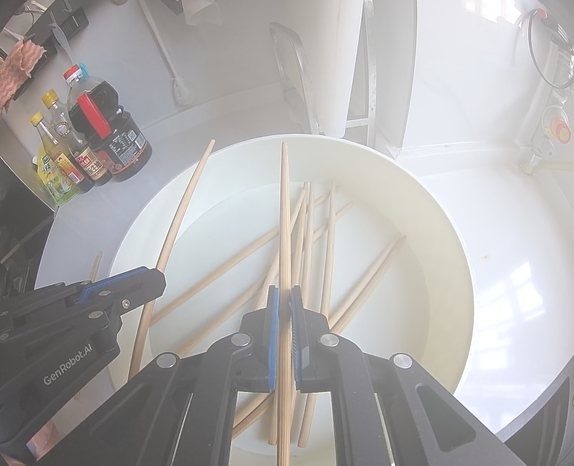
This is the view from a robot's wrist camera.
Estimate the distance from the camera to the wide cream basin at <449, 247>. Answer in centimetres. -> approx. 13.9 centimeters
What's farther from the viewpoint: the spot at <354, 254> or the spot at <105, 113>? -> the spot at <105, 113>
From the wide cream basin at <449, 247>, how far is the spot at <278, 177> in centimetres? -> approx. 18.1 centimeters
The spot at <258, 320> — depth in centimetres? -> approx. 9.1 centimeters
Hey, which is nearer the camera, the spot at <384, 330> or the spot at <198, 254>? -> the spot at <384, 330>
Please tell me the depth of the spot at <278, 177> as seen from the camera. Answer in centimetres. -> approx. 24.9 centimeters
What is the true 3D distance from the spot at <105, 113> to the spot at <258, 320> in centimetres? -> approx. 42.2 centimeters
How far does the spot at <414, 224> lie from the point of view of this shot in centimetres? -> approx. 18.0 centimeters
